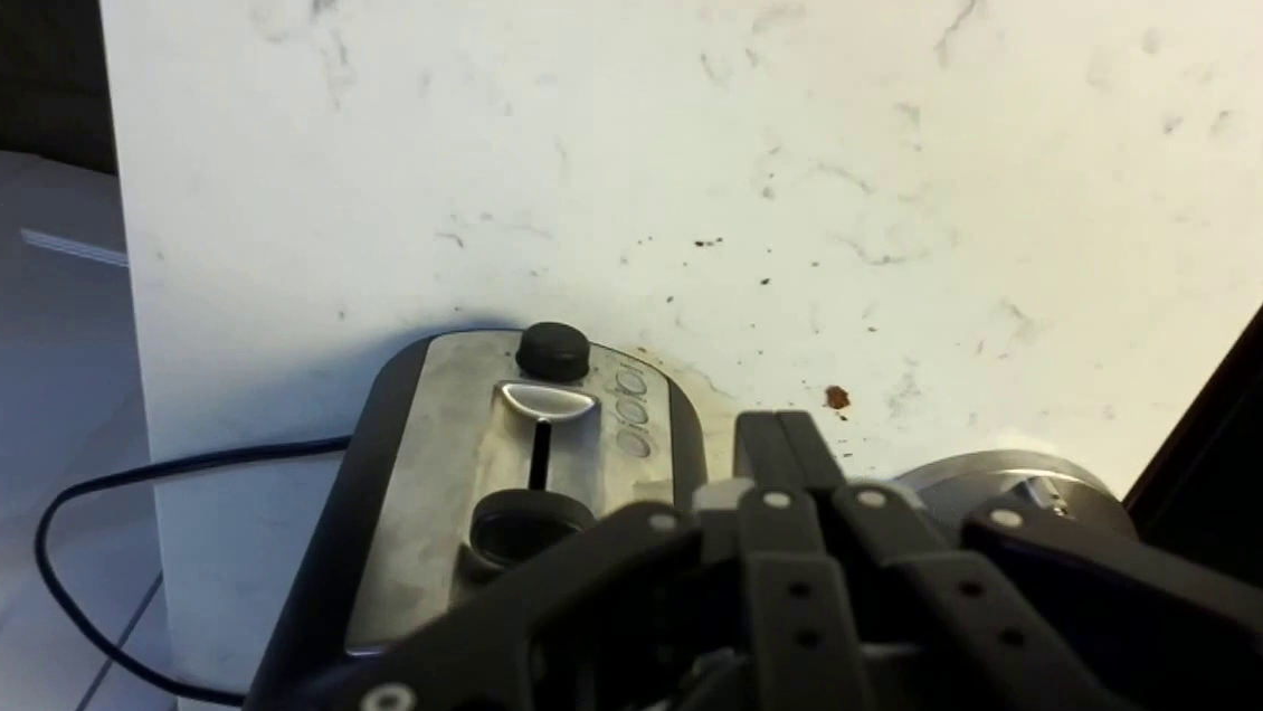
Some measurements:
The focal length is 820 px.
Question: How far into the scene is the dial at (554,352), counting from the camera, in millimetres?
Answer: 315 mm

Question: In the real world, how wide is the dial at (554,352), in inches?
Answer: 1.1 in

